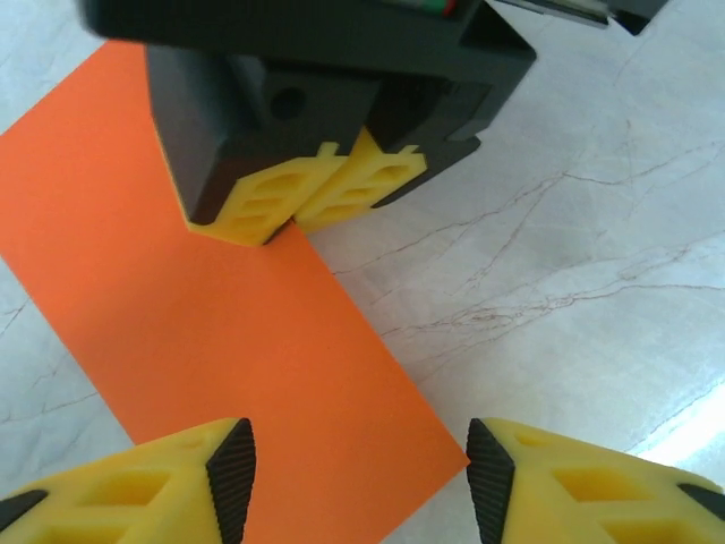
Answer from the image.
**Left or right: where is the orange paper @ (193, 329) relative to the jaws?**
Going by the photo, left.

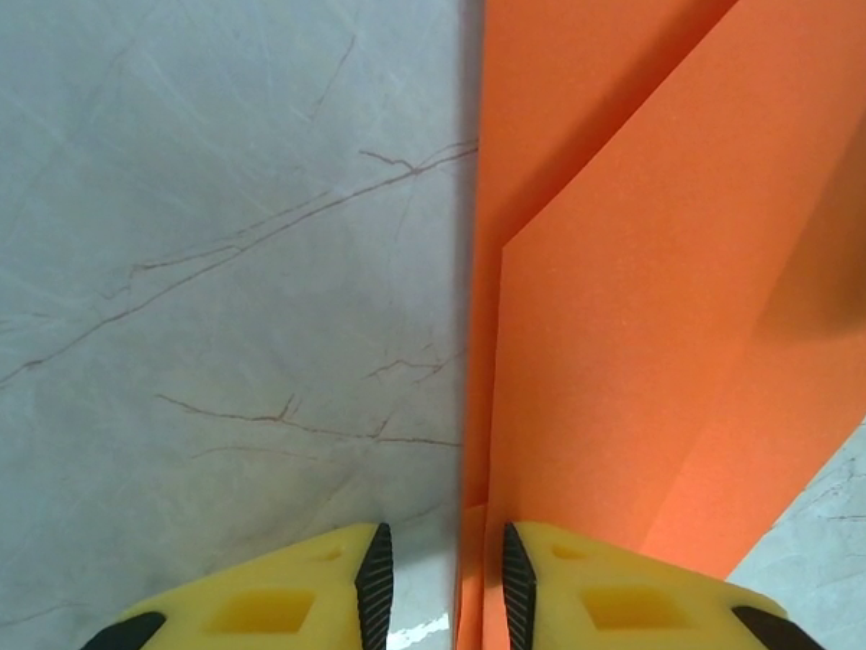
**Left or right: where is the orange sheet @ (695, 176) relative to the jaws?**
Going by the photo, right.

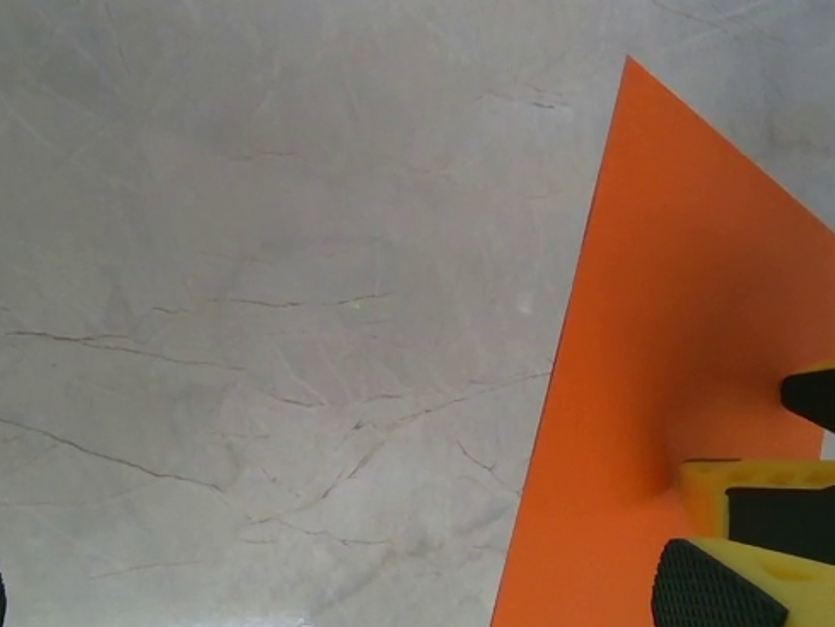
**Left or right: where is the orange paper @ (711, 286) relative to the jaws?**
Going by the photo, right.

